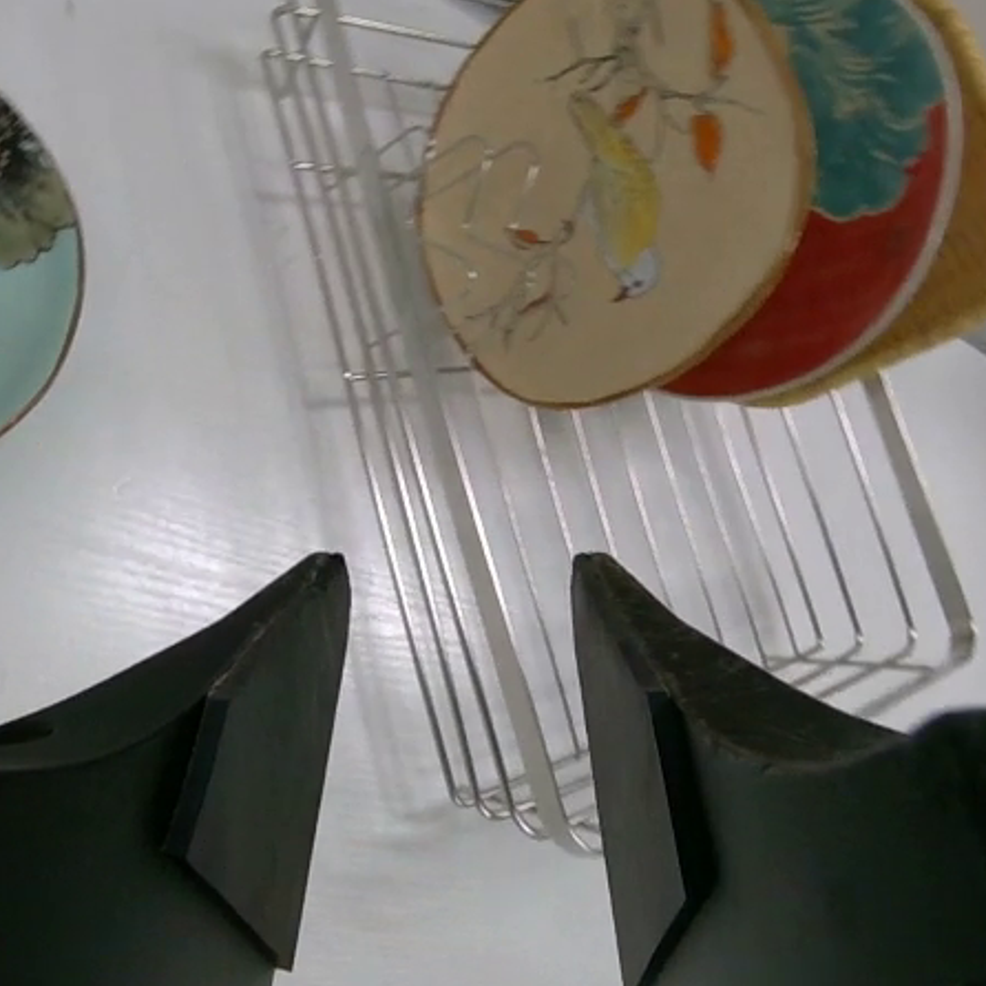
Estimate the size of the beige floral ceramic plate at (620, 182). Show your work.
True size ≈ 18.9 cm
Opposite edges: (440, 303), (783, 53)
Size in pixels = √((783 − 440)² + (303 − 53)²) = 424 px
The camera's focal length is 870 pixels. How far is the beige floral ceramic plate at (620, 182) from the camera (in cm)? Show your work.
Distance from the camera = focal length × true size / size in pixels = 870 × 18.9 / 424 = 38.8 cm
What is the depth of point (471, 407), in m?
0.454
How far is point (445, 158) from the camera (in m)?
0.429
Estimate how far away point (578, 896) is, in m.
0.404
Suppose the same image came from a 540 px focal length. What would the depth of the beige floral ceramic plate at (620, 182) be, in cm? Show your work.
Distance from the camera = focal length × true size / size in pixels = 540 × 18.9 / 424 = 24.1 cm
